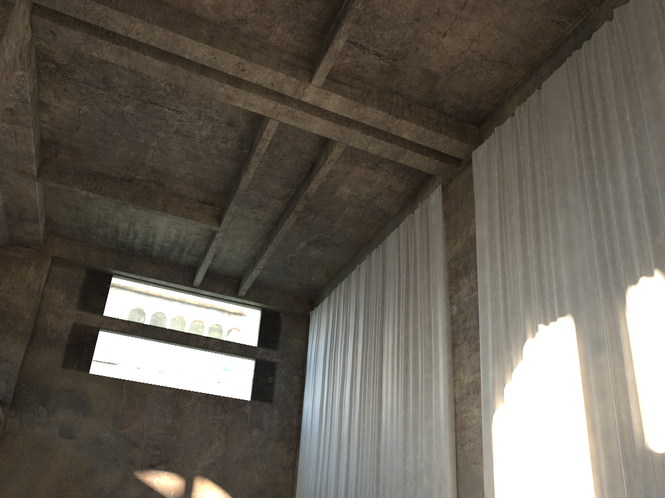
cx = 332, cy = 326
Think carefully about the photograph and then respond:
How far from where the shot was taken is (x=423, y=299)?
11.7m

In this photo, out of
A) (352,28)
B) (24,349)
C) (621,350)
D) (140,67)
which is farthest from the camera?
(24,349)

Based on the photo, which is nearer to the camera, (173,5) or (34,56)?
(173,5)

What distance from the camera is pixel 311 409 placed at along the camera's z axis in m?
16.5

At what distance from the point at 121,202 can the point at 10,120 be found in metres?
2.97

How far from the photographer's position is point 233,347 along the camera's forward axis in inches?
706

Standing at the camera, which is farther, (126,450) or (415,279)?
(126,450)

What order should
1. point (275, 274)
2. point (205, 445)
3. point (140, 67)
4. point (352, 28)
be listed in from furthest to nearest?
point (275, 274) > point (205, 445) > point (140, 67) > point (352, 28)

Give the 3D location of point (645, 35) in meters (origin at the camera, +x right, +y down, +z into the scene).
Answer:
(4.19, -3.90, 7.65)

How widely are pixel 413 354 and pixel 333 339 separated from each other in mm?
4817

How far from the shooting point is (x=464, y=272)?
10861mm

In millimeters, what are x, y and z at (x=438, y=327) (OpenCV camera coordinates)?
(2052, 21, 11030)

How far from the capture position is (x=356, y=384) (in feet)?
46.1

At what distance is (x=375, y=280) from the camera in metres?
14.2

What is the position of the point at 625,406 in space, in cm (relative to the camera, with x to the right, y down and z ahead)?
(346, 96, 673)

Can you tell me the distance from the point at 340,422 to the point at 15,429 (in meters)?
8.42

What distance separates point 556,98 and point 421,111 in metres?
2.69

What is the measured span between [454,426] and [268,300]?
988cm

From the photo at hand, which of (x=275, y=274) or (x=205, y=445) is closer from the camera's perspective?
(x=205, y=445)

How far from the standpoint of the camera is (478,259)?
402 inches

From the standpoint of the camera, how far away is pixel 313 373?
674 inches

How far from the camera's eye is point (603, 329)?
287 inches

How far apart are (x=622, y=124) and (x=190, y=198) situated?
1003 centimetres
